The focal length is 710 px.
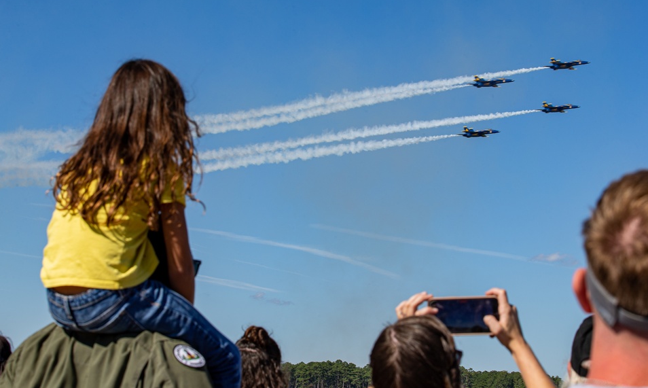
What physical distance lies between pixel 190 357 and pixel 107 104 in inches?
65.7

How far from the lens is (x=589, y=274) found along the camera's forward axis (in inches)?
98.4

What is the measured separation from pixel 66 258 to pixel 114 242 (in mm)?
305

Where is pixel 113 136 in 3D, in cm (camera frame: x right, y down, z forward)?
(-130, -36, 434)

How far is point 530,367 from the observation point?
3559 millimetres

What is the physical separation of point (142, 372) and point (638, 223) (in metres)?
2.89

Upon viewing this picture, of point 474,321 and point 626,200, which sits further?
point 474,321

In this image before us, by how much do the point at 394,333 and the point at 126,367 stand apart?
5.21 ft

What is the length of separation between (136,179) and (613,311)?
279cm

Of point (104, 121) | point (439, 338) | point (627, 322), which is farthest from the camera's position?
point (104, 121)

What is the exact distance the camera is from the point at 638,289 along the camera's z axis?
232cm

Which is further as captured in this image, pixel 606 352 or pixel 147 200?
pixel 147 200

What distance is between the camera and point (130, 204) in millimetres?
4178

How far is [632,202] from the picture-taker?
7.84 ft

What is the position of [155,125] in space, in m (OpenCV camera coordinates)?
(-1.03, -0.42, 4.31)

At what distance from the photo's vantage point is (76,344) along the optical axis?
421 centimetres

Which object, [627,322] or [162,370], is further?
[162,370]

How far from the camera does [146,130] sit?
432cm

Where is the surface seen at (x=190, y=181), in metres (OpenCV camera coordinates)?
(-0.81, -0.07, 4.29)

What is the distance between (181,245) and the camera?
428 cm

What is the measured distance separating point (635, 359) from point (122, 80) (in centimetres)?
337

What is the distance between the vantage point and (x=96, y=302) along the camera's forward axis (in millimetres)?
4028

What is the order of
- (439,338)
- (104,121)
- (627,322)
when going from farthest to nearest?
(104,121) → (439,338) → (627,322)
